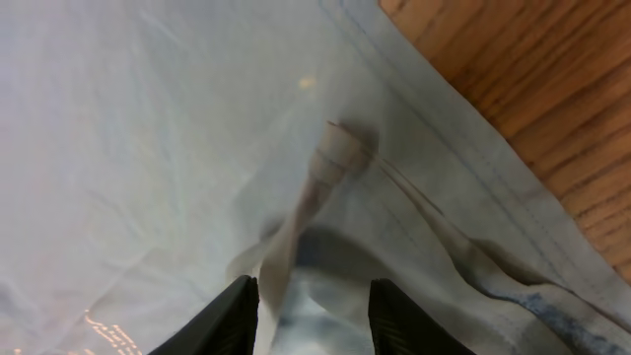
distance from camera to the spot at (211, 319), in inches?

I'd estimate 2.6 inches.

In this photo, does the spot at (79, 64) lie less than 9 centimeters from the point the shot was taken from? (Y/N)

N

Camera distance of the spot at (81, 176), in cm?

Maybe 18.1 centimeters.

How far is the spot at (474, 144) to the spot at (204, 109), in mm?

Best guess: 112 millimeters.

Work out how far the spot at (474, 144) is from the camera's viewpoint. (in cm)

The spot at (474, 144) sits about 11.3 centimeters away.

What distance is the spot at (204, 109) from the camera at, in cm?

The spot at (204, 109) sits about 14.3 centimeters away.

